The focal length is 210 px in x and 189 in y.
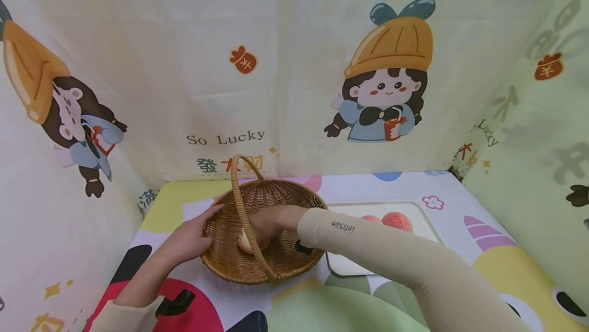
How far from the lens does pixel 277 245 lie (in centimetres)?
54.1

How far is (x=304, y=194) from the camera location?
55.4 cm

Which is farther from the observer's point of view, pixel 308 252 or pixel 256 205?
pixel 256 205

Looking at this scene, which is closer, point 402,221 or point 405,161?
point 402,221

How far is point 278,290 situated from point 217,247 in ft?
0.557

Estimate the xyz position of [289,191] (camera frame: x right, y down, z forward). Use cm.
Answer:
(-1.5, 7.8, 57.6)

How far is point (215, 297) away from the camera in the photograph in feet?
1.474

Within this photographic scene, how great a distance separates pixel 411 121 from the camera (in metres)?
0.618

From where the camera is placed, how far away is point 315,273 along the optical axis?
0.489 m

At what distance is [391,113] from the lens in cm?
58.9

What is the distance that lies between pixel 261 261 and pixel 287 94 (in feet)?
1.399

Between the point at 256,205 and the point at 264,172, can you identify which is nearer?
the point at 256,205

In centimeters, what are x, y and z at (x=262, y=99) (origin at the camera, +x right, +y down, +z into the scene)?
(-8.3, -18.6, 54.1)

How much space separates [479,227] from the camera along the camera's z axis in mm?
582

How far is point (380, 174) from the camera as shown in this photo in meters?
0.739

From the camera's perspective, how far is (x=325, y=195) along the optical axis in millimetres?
654

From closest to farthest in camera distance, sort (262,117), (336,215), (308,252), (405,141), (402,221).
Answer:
(336,215), (308,252), (402,221), (262,117), (405,141)

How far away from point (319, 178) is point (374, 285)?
36.7 centimetres

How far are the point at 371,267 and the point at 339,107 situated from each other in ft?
1.432

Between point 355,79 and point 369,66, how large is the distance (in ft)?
0.141

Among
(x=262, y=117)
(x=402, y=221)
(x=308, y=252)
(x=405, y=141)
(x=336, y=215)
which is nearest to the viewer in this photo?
(x=336, y=215)

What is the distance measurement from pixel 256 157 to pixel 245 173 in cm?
7.5

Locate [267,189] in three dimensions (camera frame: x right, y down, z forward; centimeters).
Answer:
(-7.5, 6.9, 56.9)
